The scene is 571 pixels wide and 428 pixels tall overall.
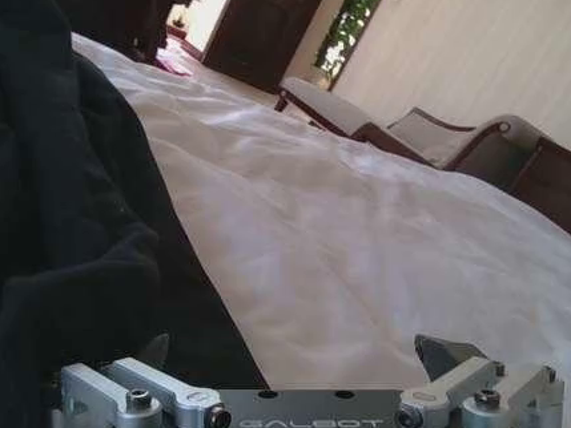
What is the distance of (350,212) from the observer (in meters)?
0.624

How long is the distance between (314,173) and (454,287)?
22.3 centimetres

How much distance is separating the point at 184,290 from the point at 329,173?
438 millimetres

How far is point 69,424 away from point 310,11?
18.222 ft

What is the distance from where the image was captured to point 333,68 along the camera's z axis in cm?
533.3

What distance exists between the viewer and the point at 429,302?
19.70 inches

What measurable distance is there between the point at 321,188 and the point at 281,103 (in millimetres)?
3696

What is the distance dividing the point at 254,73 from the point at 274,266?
203.84 inches

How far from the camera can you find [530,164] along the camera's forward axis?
3.029 meters

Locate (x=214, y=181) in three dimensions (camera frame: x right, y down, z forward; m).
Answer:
(-0.063, -0.029, 0.462)

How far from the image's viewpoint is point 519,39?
367.7cm

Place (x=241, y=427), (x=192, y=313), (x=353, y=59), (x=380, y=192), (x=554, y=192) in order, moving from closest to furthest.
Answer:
(x=241, y=427), (x=192, y=313), (x=380, y=192), (x=554, y=192), (x=353, y=59)

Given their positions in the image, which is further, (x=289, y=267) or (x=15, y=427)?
(x=289, y=267)

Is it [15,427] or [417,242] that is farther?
[417,242]

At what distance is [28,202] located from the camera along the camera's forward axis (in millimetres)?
258

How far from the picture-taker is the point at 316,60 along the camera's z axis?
5.569 metres

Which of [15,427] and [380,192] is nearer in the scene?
[15,427]

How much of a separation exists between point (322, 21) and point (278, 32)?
50.9 cm

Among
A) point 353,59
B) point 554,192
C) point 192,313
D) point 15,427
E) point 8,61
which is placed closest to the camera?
point 15,427

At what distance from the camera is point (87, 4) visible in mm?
3228

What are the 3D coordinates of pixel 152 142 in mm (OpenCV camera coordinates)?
(-119, -63, 462)

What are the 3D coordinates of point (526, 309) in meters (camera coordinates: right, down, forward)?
(0.281, 0.112, 0.614)

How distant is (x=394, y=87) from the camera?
4372 millimetres
